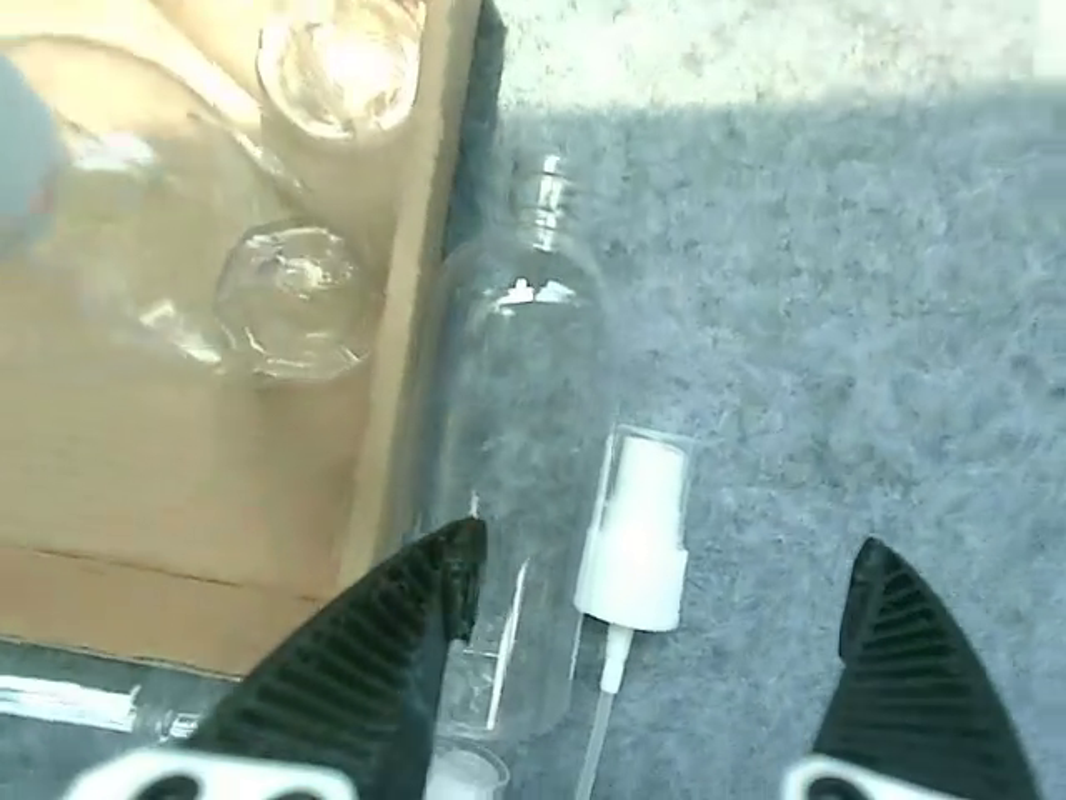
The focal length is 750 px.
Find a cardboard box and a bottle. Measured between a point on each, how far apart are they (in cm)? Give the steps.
Cardboard box: pixel (187, 512), depth: about 17.2 cm
Bottle: pixel (520, 412), depth: about 17.3 cm
Gap across the image: about 7.9 cm
Depth gap = 17.3 - 17.2 = 0.1 cm
Total distance = sqrt(gap across the image^2 + depth gap^2) = sqrt(7.9^2 + 0.1^2) = 7.9 cm
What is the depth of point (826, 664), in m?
0.174
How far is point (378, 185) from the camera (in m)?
0.172
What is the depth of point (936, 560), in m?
0.174
